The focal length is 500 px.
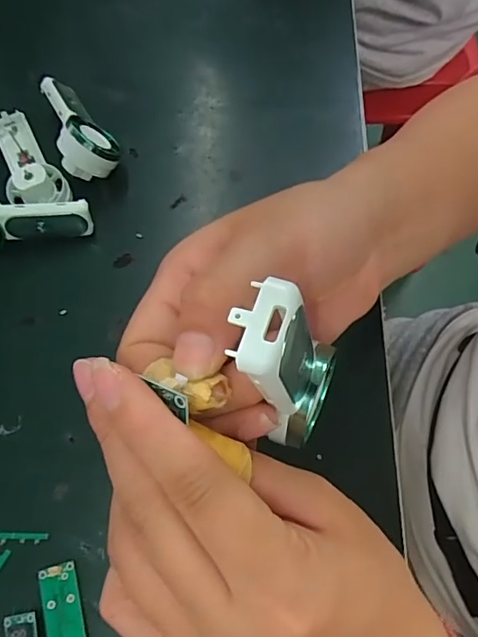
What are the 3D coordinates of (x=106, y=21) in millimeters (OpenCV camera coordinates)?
(-106, -234, 420)

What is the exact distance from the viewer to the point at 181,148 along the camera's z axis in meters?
0.377

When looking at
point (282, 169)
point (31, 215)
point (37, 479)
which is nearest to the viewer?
point (37, 479)

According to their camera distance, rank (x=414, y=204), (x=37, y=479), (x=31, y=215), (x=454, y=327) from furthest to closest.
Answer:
(x=454, y=327) → (x=31, y=215) → (x=37, y=479) → (x=414, y=204)

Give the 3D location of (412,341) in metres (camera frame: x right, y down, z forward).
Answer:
(0.156, 0.022, 0.457)

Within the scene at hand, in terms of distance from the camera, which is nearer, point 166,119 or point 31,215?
point 31,215

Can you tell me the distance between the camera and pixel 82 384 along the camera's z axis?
148 mm

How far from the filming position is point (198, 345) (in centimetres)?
14.3

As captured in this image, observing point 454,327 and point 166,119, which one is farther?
point 454,327

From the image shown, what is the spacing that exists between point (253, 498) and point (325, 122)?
32.1 centimetres

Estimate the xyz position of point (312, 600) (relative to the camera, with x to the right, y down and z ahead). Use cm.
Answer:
(1.8, 7.1, 12.1)

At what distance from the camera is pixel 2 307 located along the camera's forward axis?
31.7 centimetres

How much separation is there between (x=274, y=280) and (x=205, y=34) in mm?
368

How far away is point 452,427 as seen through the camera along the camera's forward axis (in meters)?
0.325

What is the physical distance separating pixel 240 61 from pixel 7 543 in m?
0.373

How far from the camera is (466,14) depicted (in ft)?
2.181

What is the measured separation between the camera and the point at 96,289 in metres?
0.325

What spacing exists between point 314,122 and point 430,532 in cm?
30.5

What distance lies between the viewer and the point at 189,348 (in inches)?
5.64

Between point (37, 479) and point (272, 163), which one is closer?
point (37, 479)

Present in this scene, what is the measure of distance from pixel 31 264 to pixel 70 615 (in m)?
0.211

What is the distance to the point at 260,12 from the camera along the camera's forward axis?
435mm

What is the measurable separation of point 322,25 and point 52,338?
0.325 meters
